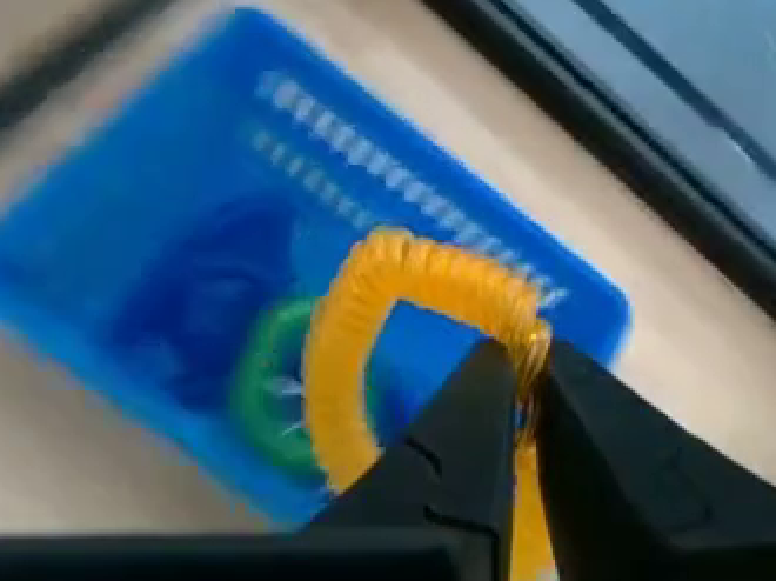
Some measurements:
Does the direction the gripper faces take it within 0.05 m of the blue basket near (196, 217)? no
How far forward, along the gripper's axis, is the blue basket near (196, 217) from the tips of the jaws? 13.6 cm
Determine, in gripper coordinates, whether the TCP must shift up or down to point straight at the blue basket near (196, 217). down
